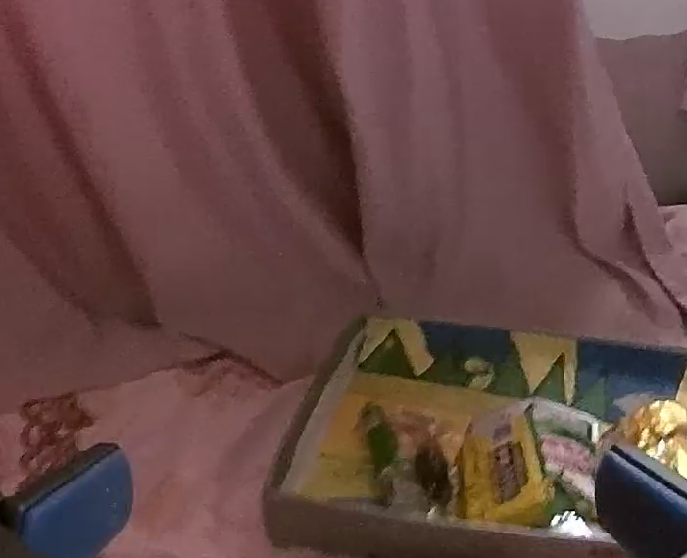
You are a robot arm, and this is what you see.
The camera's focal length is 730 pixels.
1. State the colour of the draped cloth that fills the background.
The draped cloth is a dusty pink.
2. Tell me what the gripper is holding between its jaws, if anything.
Nothing; the jaws are open.
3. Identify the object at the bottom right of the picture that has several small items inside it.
It is a shallow open box with a colourful printed interior.
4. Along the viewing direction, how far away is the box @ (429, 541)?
0.358m
